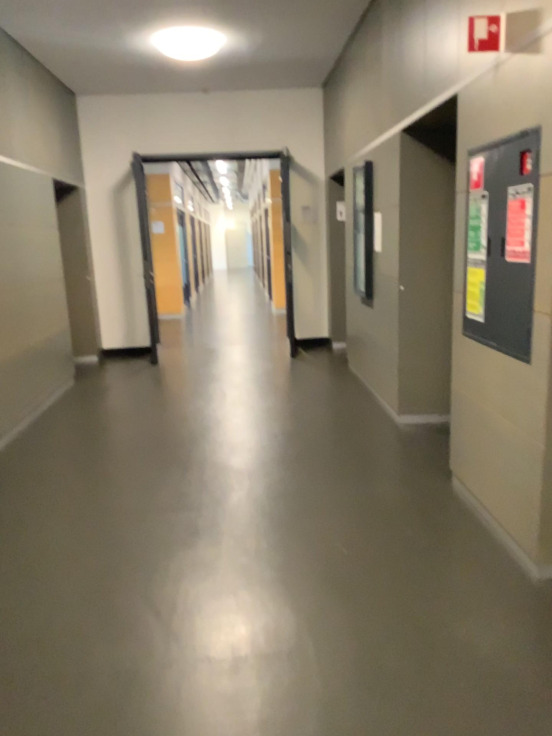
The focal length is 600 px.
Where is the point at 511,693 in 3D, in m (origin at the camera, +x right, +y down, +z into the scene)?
(0.73, 1.02, 1.89)

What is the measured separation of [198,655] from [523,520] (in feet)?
4.68

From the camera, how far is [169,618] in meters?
2.34

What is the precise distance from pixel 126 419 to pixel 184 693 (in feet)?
10.5

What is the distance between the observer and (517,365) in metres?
2.49

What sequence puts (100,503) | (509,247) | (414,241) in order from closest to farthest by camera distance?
(509,247), (100,503), (414,241)

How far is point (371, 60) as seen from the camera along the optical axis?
477 centimetres

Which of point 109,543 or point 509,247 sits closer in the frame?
point 509,247

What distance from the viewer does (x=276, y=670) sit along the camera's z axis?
2041 millimetres

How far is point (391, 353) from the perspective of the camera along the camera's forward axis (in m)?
4.53

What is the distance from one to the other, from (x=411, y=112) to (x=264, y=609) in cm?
291

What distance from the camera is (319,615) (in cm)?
231

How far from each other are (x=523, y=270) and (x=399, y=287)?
6.42 ft

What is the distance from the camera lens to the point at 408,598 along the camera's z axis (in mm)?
2396

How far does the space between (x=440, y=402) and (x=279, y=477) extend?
1482mm

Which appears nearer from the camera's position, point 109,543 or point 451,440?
point 109,543

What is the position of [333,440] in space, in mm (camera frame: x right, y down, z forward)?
(400, 526, 4285)

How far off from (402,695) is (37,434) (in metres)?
3.64

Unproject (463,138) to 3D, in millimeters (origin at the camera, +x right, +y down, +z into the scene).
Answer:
(921, -1129, 2992)

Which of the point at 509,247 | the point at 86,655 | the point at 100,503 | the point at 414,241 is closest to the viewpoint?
the point at 86,655

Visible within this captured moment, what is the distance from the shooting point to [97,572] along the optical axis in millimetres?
2680

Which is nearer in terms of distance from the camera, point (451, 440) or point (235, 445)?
point (451, 440)

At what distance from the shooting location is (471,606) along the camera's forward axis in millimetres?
2322
